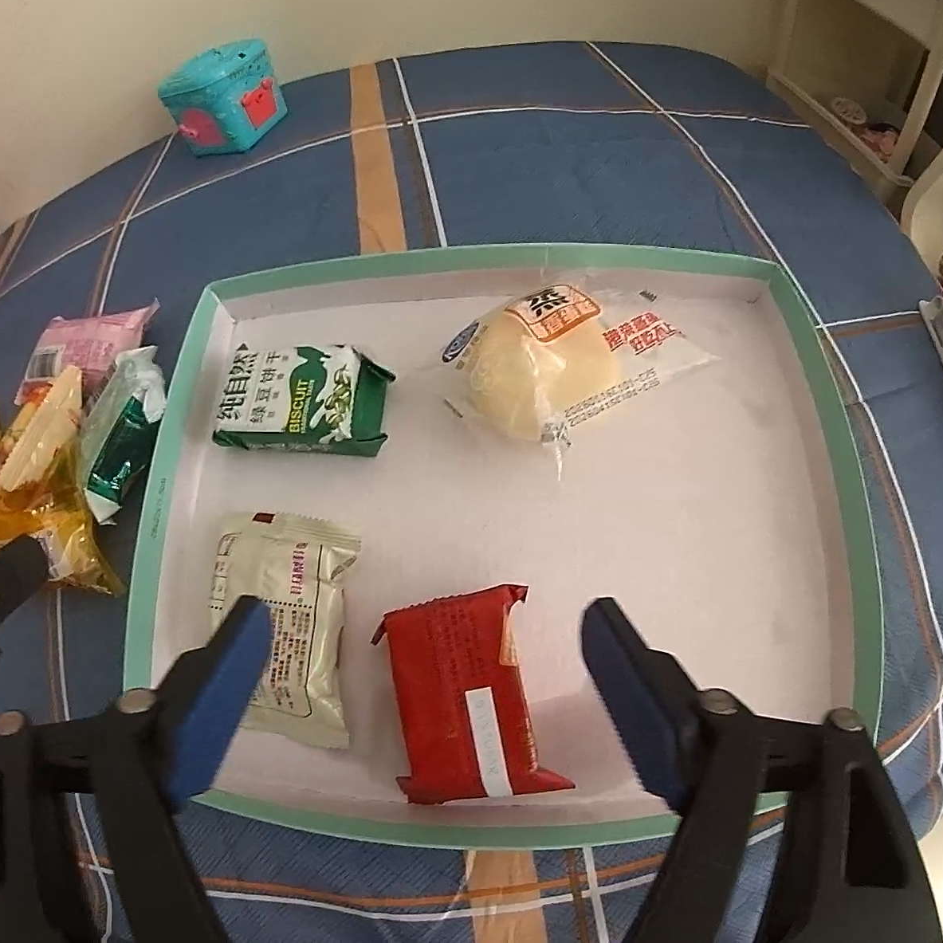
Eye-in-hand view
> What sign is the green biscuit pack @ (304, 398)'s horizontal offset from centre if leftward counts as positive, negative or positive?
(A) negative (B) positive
(B) positive
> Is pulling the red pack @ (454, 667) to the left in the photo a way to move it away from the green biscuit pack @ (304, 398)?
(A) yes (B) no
(B) no
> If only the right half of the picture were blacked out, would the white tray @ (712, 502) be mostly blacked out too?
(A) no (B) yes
(B) yes
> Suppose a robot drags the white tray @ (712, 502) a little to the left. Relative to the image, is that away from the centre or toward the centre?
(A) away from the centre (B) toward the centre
(B) toward the centre
